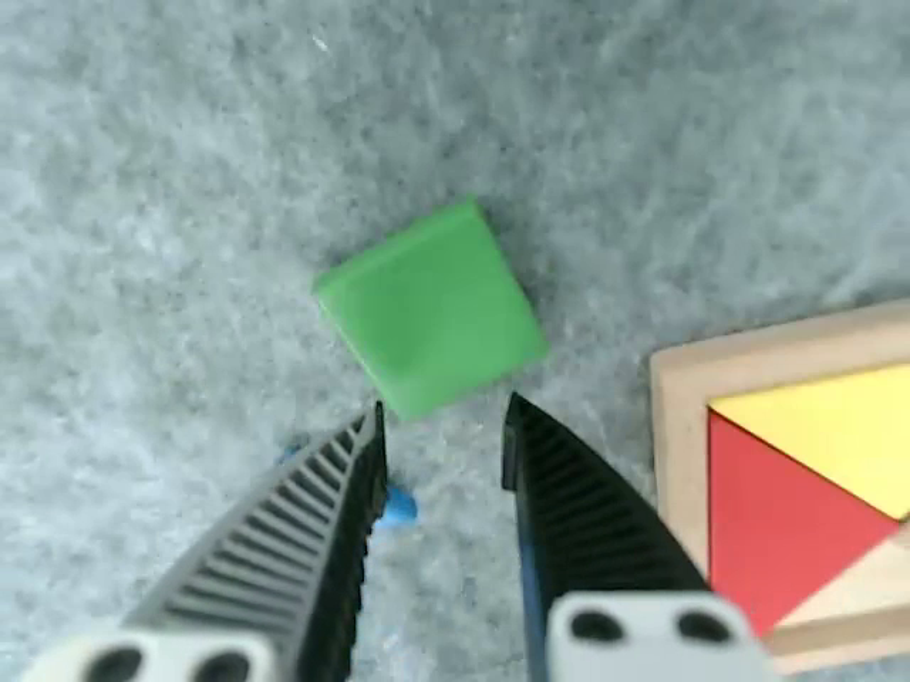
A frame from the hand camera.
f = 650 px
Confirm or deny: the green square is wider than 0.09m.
No.
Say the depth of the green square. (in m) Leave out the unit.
0.133
